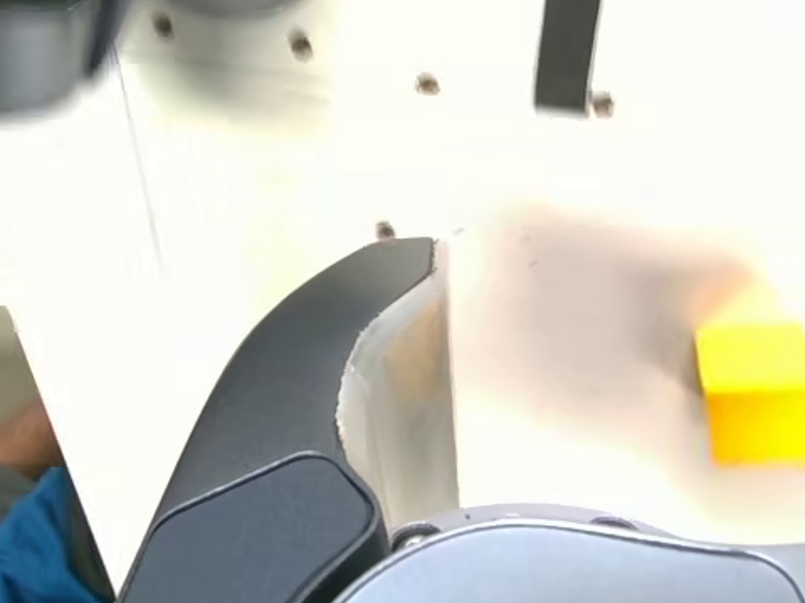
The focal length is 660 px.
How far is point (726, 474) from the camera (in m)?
0.31
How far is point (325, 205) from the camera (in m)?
0.29
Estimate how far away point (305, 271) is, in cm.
30.8
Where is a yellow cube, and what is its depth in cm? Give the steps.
Pixel: (758, 372)
Opposite edges: (753, 314), (770, 461)
Apparent size = √((770 - 753)² + (461 - 314)²) = 148 px
Actual size ≈ 5.9 cm
Depth = focal length · actual size / apparent size = 660 · 5.9 / 148 = 26.3 cm
